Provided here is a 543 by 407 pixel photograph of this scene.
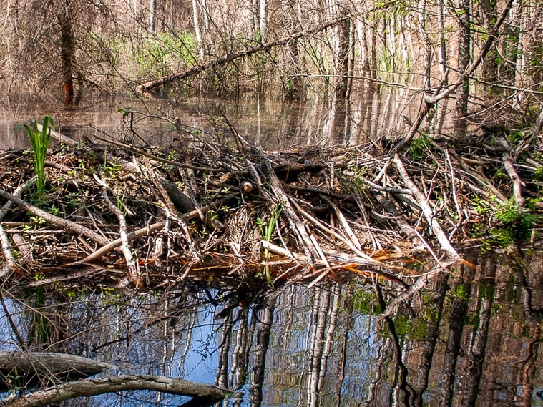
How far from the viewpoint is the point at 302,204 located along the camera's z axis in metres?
5.13

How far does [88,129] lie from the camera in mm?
7902

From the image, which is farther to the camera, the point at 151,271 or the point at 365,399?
the point at 151,271

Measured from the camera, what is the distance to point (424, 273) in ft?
15.2

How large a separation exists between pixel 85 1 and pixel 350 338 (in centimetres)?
797

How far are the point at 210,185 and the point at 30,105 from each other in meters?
6.23

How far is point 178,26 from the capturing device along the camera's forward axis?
29733 millimetres

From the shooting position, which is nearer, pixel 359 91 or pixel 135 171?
pixel 135 171

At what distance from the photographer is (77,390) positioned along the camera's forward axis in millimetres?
2552

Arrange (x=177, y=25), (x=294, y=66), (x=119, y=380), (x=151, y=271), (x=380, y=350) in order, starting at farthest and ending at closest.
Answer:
(x=177, y=25) → (x=294, y=66) → (x=151, y=271) → (x=380, y=350) → (x=119, y=380)

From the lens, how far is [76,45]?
403 inches

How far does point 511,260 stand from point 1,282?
3355mm

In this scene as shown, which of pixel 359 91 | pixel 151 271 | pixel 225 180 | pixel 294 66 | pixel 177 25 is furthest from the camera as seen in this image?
pixel 177 25

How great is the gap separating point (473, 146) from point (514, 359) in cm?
337

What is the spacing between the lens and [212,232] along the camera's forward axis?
4827 mm

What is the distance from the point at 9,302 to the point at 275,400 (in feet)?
5.75

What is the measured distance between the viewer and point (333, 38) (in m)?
12.7

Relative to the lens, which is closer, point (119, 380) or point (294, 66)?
point (119, 380)

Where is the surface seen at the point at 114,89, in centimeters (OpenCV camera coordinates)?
(-268, -196, 1163)

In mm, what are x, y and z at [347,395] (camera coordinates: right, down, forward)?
(300, 783, 2975)

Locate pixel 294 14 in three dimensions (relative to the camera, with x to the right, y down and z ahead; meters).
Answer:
(0.31, -2.58, 9.53)

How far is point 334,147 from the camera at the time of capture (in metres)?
6.26

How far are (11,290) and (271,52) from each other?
6.94 metres
